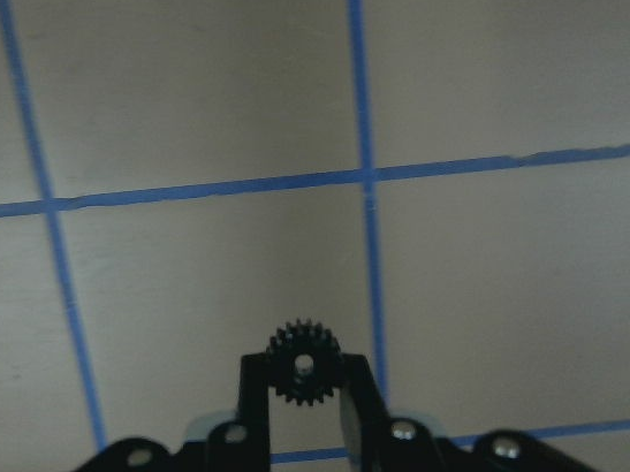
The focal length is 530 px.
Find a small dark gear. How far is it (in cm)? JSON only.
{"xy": [305, 362], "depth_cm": 15.1}
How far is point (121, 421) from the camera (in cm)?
44.7
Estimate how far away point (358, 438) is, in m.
0.123
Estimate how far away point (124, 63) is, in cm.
37.3
